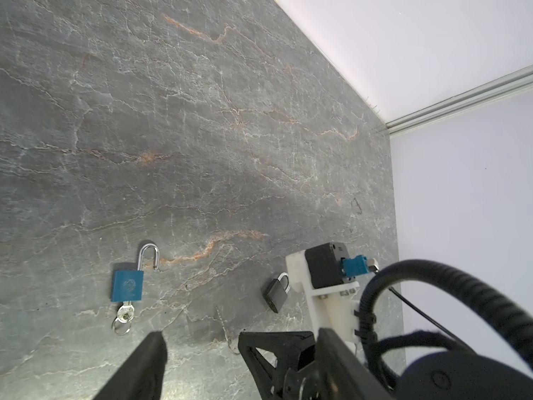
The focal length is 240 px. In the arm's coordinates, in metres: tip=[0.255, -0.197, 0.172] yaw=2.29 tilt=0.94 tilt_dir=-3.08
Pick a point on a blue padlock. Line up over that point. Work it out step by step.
Blue padlock: at (127, 279)
Where the gripper would land: (120, 304)
Error right in the image: about 0.002 m
Error up in the image: about 0.019 m
Image right, in the arm's axes = (cos(yaw), sin(yaw)) = (cos(2.29), sin(2.29)) = (-0.659, 0.752)
Image up, in the arm's axes = (-sin(yaw), cos(yaw)) = (-0.752, -0.659)
Move = error right * image right + error up * image up = 0.002 * (-0.659, 0.752) + 0.019 * (-0.752, -0.659) = (-0.016, -0.011) m
Goal = tip + move = (0.255, -0.197) + (-0.016, -0.011) = (0.239, -0.208) m
Length of the move = sqrt((-0.016)^2 + (-0.011)^2) = 0.019 m
Already lined up (within 0.02 m)? 0.019 < 0.02, so yes
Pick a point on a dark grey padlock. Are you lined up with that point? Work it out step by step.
Dark grey padlock: at (275, 294)
Where the gripper would land: (120, 304)
Error right in the image: about 0.192 m
Error up in the image: about -0.005 m, ignoring height (the point only appears above the landing spot because of the viewpoint)
Image right, in the arm's axes = (cos(yaw), sin(yaw)) = (cos(2.29), sin(2.29)) = (-0.659, 0.752)
Image up, in the arm's axes = (-sin(yaw), cos(yaw)) = (-0.752, -0.659)
Move = error right * image right + error up * image up = 0.192 * (-0.659, 0.752) + (-0.005) * (-0.752, -0.659) = (-0.123, 0.148) m
Goal = tip + move = (0.255, -0.197) + (-0.123, 0.148) = (0.132, -0.049) m
Length of the move = sqrt((-0.123)^2 + 0.148^2) = 0.192 m
Lined up (within 0.02 m)? 0.192 >= 0.02, so no
